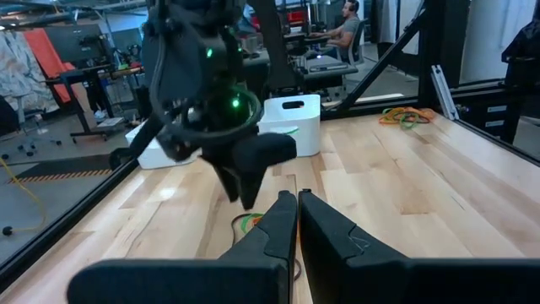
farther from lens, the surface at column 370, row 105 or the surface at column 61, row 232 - the surface at column 370, row 105
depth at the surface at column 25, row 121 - 3.73 m
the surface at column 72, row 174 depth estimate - 2.78 m
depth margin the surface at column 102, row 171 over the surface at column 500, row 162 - 2.33 m
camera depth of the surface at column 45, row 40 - 3.14 m
